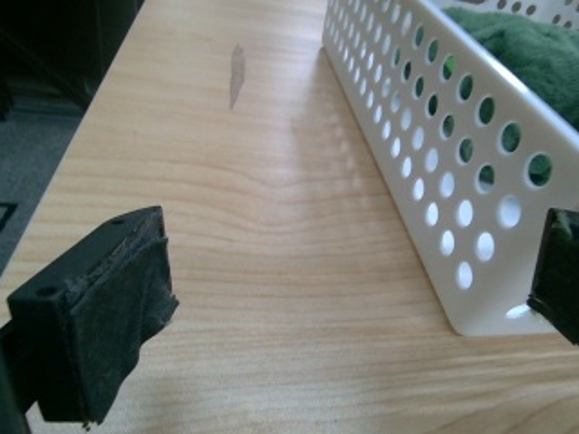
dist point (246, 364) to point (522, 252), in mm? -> 86mm
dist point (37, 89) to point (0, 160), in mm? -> 304mm
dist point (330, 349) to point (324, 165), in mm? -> 102mm
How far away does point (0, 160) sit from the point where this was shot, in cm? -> 108.4cm
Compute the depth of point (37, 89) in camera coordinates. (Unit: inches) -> 49.7in
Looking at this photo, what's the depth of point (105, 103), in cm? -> 21.0cm
